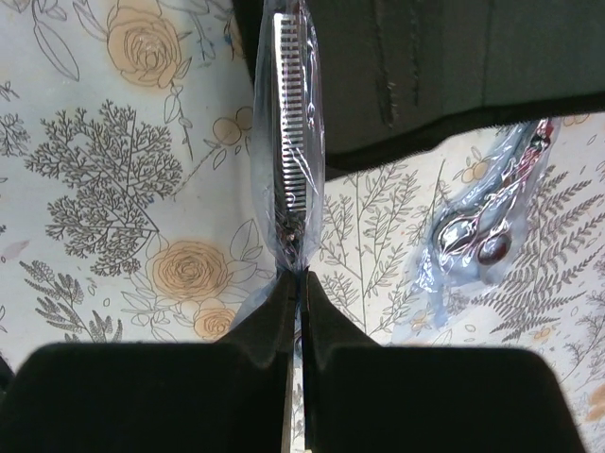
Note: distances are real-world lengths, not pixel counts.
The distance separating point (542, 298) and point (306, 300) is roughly 9 in.
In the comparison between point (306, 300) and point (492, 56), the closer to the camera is point (306, 300).
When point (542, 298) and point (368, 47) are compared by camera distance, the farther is point (542, 298).
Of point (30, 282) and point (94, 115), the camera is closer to point (94, 115).
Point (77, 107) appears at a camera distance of 6 in.
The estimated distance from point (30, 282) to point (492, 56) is 10 in.
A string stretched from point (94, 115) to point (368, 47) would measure 5 in.
